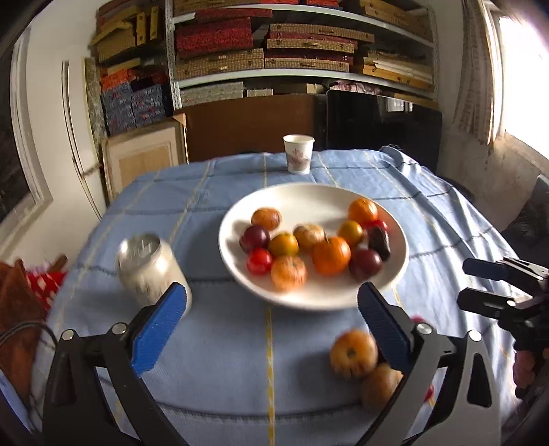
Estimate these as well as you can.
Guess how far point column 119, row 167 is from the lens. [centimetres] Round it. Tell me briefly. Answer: 111cm, roughly.
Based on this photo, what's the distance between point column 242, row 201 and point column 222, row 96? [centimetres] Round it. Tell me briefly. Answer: They're about 111cm apart.
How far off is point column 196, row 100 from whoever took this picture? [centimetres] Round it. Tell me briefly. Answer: Roughly 109cm.
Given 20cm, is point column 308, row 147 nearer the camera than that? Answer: no
